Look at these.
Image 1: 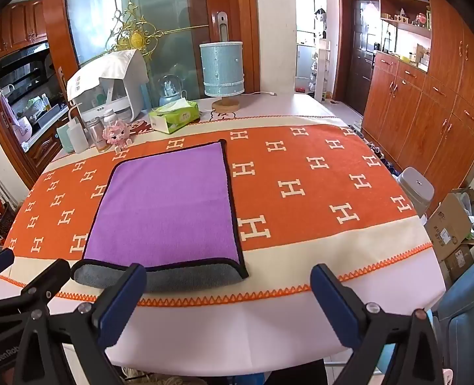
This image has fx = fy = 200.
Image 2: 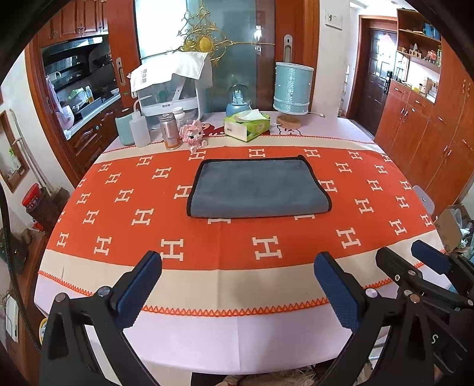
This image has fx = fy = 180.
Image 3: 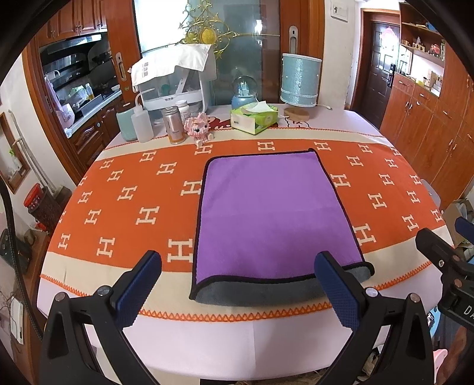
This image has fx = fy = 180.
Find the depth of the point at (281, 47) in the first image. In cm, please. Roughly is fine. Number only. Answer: 66
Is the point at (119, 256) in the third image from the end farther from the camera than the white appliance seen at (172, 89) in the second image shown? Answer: No.
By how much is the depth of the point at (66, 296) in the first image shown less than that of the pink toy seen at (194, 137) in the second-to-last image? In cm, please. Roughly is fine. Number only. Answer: 28
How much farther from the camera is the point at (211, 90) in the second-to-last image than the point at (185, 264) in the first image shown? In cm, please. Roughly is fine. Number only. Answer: 48
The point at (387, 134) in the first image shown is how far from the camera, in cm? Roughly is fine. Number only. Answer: 155
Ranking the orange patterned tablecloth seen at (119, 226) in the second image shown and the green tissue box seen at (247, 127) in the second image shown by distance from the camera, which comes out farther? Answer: green tissue box
